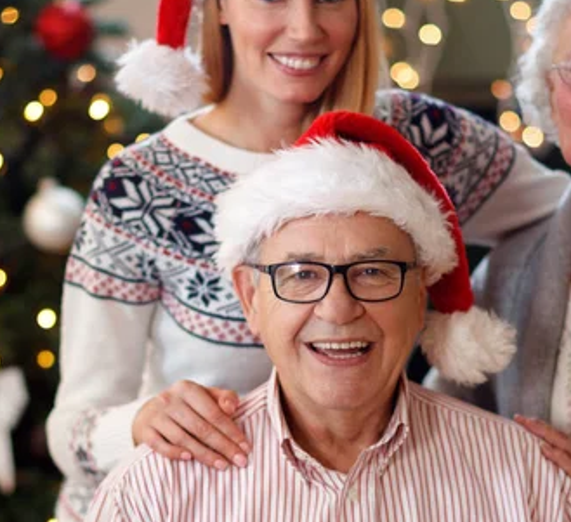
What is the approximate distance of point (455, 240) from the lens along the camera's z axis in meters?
1.74

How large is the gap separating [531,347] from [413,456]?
33 centimetres

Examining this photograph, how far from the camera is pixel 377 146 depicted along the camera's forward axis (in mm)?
1696

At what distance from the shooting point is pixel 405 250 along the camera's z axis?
164cm

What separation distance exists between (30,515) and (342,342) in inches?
62.0

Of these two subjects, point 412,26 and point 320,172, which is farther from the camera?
point 412,26

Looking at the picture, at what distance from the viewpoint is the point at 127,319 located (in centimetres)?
193

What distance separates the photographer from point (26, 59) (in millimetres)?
2884

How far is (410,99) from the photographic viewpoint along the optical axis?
2.04m

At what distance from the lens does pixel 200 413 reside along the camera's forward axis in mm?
1662

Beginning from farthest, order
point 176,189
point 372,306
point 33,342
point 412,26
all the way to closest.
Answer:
point 412,26, point 33,342, point 176,189, point 372,306

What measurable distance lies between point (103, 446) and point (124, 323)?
0.21 metres

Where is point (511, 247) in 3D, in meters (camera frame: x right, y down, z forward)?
(0.39, -0.02, 2.08)

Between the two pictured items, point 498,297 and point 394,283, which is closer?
point 394,283

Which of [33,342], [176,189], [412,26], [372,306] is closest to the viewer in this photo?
[372,306]

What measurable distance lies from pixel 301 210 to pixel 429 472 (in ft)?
1.33

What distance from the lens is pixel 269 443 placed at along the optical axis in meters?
1.65

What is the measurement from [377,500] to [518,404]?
376 millimetres

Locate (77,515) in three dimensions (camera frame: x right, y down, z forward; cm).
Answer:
(-34, 42, 201)

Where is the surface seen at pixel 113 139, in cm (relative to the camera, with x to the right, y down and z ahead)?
(-41, -29, 297)

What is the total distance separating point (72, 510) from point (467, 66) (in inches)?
89.6

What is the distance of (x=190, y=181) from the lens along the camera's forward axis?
1.92 meters

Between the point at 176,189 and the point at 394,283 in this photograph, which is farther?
the point at 176,189
